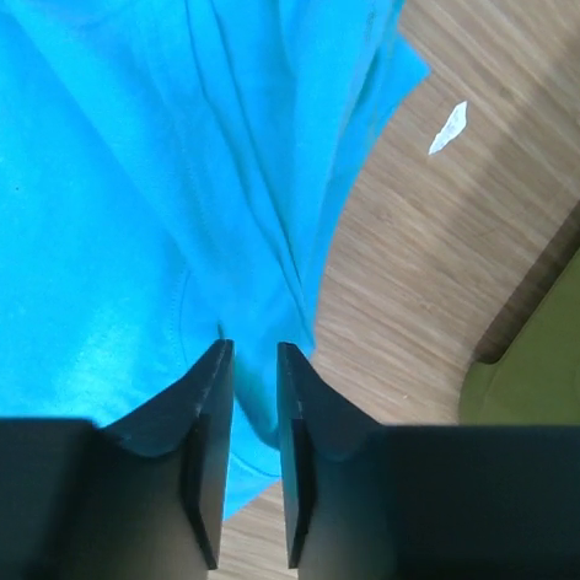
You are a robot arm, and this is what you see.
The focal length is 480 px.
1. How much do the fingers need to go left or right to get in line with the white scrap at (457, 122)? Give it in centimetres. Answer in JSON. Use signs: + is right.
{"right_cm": 9.8}
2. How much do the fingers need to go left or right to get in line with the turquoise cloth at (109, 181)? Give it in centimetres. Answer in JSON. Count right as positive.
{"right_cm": -5.9}
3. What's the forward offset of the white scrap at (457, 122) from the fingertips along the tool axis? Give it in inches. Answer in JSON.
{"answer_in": 5.2}
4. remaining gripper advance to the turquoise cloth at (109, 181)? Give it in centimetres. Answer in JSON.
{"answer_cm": 7.9}
